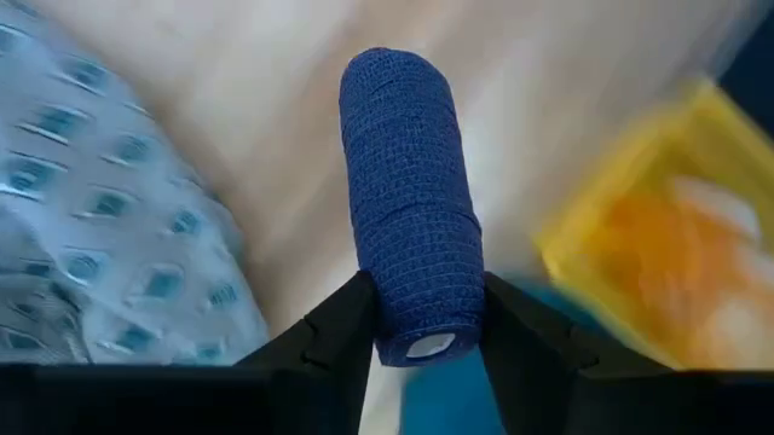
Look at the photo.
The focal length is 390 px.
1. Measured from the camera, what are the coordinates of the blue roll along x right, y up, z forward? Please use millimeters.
(8, -1, 104)
